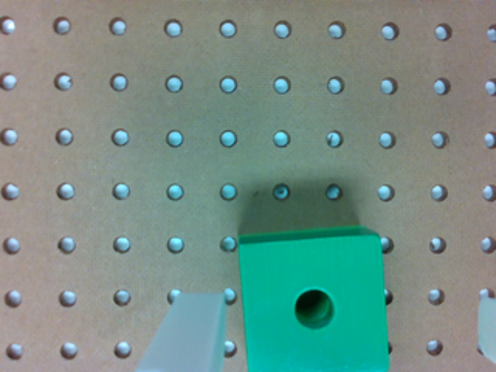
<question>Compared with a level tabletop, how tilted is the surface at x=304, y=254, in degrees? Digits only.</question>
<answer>1</answer>
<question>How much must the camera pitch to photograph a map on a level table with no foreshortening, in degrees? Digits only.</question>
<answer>4</answer>
